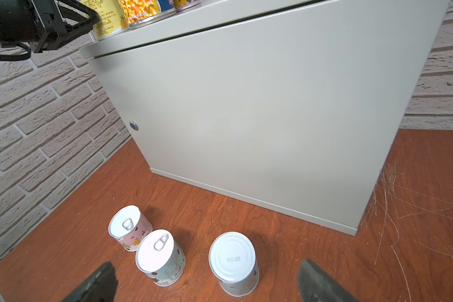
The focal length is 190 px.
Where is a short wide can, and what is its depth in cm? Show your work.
Pixel: (231, 255)
Opposite edges: (211, 269), (256, 259)
Size in the image = √((256 - 211)² + (269 - 259)²) = 46 px
Actual size ≈ 7.1 cm
Distance = focal length × actual size / size in the image = 190 × 7.1 / 46 = 29.3 cm
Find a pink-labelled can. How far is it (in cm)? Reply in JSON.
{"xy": [130, 226], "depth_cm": 40.4}
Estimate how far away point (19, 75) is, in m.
0.573
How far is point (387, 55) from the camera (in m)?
0.167
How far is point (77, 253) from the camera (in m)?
0.469
